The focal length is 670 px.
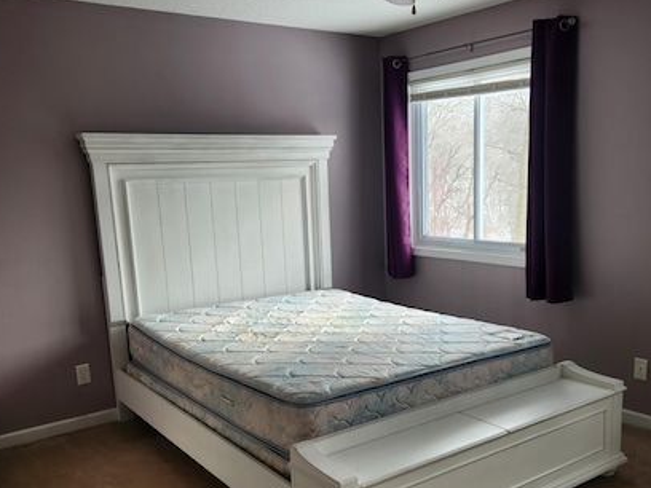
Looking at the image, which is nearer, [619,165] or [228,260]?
[619,165]

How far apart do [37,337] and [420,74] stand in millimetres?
2760

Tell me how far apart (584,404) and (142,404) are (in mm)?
2104

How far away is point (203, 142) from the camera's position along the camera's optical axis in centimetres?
382

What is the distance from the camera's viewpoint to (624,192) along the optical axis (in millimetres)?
3301

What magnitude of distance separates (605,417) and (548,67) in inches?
70.2

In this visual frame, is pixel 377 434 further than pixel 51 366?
No

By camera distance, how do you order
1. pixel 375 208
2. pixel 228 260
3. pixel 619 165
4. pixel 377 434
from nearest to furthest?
1. pixel 377 434
2. pixel 619 165
3. pixel 228 260
4. pixel 375 208

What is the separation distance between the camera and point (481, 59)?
3.97 m

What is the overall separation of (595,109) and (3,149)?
2.94m

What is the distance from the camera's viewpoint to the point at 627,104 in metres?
3.26

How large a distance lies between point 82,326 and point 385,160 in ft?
7.23

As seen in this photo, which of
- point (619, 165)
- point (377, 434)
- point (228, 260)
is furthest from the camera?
point (228, 260)

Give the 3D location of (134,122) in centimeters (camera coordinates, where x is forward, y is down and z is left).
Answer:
(372, -65, 102)

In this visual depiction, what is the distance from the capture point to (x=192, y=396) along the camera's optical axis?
2.89 meters

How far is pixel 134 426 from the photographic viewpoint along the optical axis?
3.63m

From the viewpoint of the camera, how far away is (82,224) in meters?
3.62

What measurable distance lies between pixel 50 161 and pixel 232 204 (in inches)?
39.0

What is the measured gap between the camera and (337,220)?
14.9 ft

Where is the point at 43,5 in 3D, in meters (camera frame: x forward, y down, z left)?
(3.45, -1.16, 1.37)

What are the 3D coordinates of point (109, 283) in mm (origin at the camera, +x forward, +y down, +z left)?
(3611, 212, 1142)

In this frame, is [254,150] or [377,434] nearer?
[377,434]

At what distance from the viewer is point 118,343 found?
3.65 metres
